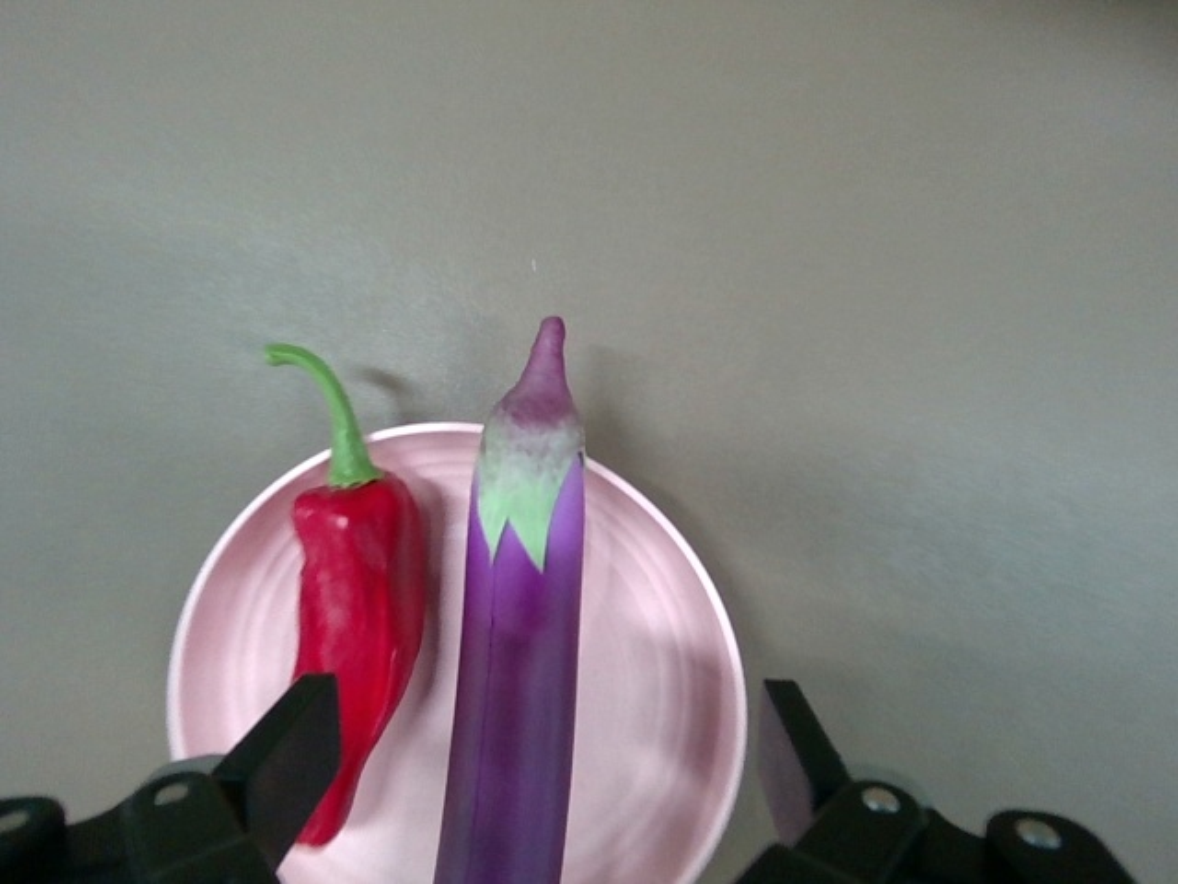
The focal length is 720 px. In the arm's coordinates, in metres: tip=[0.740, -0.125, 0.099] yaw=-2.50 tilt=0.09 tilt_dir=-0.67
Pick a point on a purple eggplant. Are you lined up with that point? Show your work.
Purple eggplant: at (523, 647)
Where the gripper would land: (563, 660)
Gap right in the picture: about -0.011 m
Gap up in the picture: about 0.006 m
Picture right, in the arm's axes = (cos(yaw), sin(yaw)) = (cos(-2.50), sin(-2.50)) = (-0.801, -0.598)
Picture up, in the arm's axes = (-sin(yaw), cos(yaw)) = (0.598, -0.801)
Move = gap right * picture right + gap up * picture up = -0.011 * (-0.801, -0.598) + 0.006 * (0.598, -0.801) = (0.012, 0.002) m
New position = tip + move = (0.740, -0.125) + (0.012, 0.002) = (0.752, -0.123) m
Length of the move = sqrt(0.012^2 + 0.002^2) = 0.012 m
Lined up (within 0.02 m)? 0.012 < 0.02, so yes
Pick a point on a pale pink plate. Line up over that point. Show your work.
Pale pink plate: at (654, 608)
Where the gripper would land: (563, 660)
Gap right in the picture: about 0.029 m
Gap up in the picture: about 0.006 m
Picture right, in the arm's axes = (cos(yaw), sin(yaw)) = (cos(-2.50), sin(-2.50)) = (-0.801, -0.598)
Picture up, in the arm's axes = (-sin(yaw), cos(yaw)) = (0.598, -0.801)
Move = gap right * picture right + gap up * picture up = 0.029 * (-0.801, -0.598) + 0.006 * (0.598, -0.801) = (-0.020, -0.022) m
New position = tip + move = (0.740, -0.125) + (-0.020, -0.022) = (0.720, -0.147) m
Length of the move = sqrt((-0.020)^2 + (-0.022)^2) = 0.030 m
Lined up before the move (within 0.02 m)? 0.030 >= 0.02, so no
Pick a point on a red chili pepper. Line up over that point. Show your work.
Red chili pepper: at (359, 590)
Where the gripper would land: (563, 660)
Gap right in the picture: about -0.065 m
Gap up in the picture: about 0.018 m
Picture right, in the arm's axes = (cos(yaw), sin(yaw)) = (cos(-2.50), sin(-2.50)) = (-0.801, -0.598)
Picture up, in the arm's axes = (-sin(yaw), cos(yaw)) = (0.598, -0.801)
Move = gap right * picture right + gap up * picture up = -0.065 * (-0.801, -0.598) + 0.018 * (0.598, -0.801) = (0.063, 0.024) m
New position = tip + move = (0.740, -0.125) + (0.063, 0.024) = (0.803, -0.101) m
Length of the move = sqrt(0.063^2 + 0.024^2) = 0.067 m
Lined up before the move (within 0.02 m)? 0.067 >= 0.02, so no
